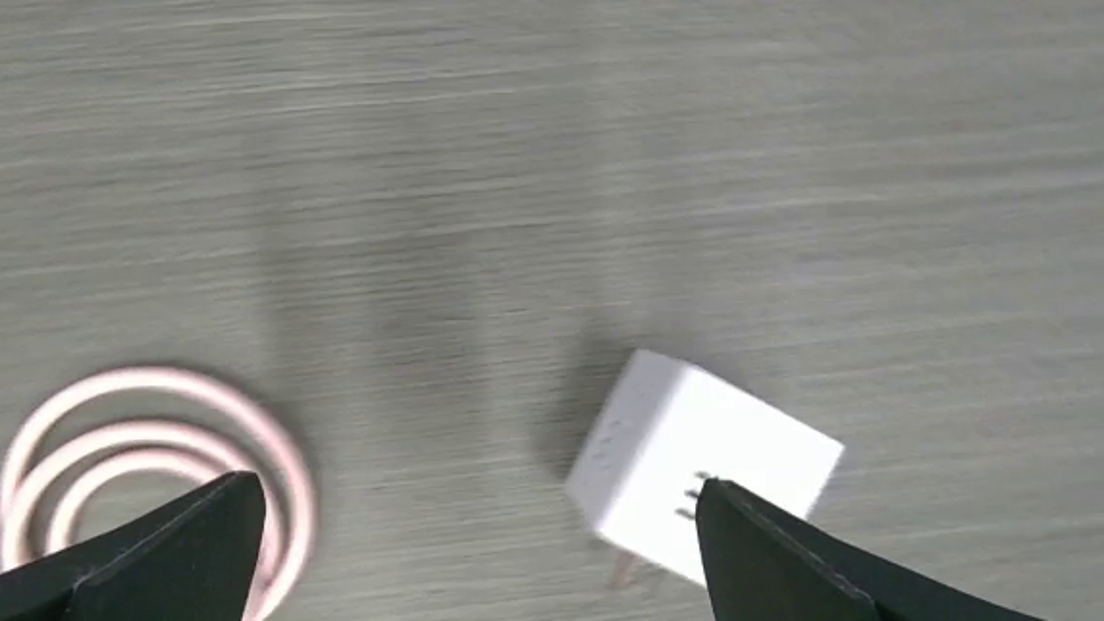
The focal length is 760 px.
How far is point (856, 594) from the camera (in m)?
0.088
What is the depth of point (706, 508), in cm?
14.7
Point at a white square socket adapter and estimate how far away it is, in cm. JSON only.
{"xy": [673, 429], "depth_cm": 22.6}
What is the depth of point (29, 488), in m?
0.264
